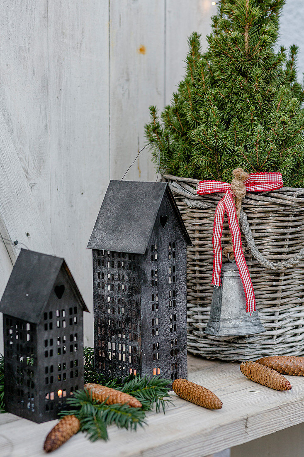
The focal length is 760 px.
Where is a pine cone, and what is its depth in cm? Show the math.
Pixel: (110, 396)
Endpoints: (84, 387), (142, 405)
Size in the image = √((142 − 84)² + (405 − 387)²) = 61 px
Actual size ≈ 10.4 cm
Distance = focal length × actual size / size in the image = 760 × 10.4 / 61 = 129.6 cm
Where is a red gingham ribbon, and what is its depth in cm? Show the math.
Pixel: (234, 226)
Endpoints: (246, 311), (250, 174)
Size in the image = √((250 − 246)² + (311 − 174)²) = 137 px
Actual size ≈ 27.4 cm
Distance = focal length × actual size / size in the image = 760 × 27.4 / 137 = 152.0 cm
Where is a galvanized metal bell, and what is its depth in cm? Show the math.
Pixel: (231, 307)
Endpoints: (225, 264), (235, 336)
Size in the image = √((235 − 225)² + (336 − 264)²) = 73 px
Actual size ≈ 14.6 cm
Distance = focal length × actual size / size in the image = 760 × 14.6 / 73 = 152.0 cm
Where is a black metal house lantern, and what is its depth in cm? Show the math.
Pixel: (139, 282)
Endpoints: (137, 182), (142, 374)
Size in the image = √((142 − 137)² + (374 − 182)²) = 192 px
Actual size ≈ 35.7 cm
Distance = focal length × actual size / size in the image = 760 × 35.7 / 192 = 141.3 cm
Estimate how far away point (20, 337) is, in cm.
130.1
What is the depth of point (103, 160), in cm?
173.6
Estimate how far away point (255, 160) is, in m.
1.541
